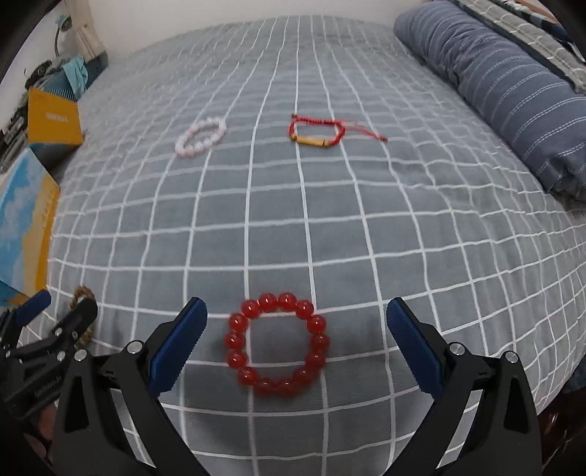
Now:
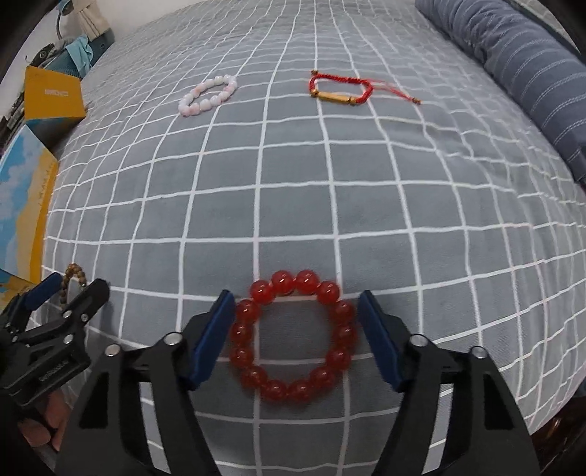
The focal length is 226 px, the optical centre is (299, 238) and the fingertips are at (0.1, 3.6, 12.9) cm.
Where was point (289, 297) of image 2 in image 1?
[273, 313]
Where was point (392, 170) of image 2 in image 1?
[358, 206]
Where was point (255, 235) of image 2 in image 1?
[245, 264]
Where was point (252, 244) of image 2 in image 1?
[243, 271]
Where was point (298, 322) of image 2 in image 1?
[281, 332]
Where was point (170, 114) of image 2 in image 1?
[167, 152]
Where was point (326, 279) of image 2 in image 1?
[303, 298]
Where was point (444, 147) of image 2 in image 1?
[407, 179]
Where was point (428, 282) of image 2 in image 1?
[388, 297]
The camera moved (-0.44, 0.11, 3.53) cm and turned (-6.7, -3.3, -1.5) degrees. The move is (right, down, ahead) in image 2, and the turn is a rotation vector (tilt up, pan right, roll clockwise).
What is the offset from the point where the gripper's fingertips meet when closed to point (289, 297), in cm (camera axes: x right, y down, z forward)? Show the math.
In image 1: (273, 313)
Lens distortion: too large to triangulate
Depth by eye ~ 12.5 cm
Right of the camera = (x - centre x) * depth / focal length = (289 - 299) * 12.5 / 226 = -0.6 cm
Down from the camera = (y - centre y) * depth / focal length = (297 - 238) * 12.5 / 226 = 3.3 cm
From the fingertips = (right, down, depth) - fingertips = (-0.6, 3.3, 12.5) - (0.1, 3.6, 12.9) = (-0.7, -0.3, -0.4) cm
Would closing now pinch that exact spot? yes
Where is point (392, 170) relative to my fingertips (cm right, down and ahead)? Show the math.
In image 1: (358, 206)
Lens distortion: too large to triangulate
Depth by eye ~ 15.1 cm
Right of the camera ~ 6.9 cm
Down from the camera ~ -5.0 cm
From the fingertips = (right, down, depth) - fingertips = (6.9, -5.0, 15.1) - (0.1, 3.6, 12.9) = (6.8, -8.6, 2.2) cm
Would closing now pinch that exact spot? no
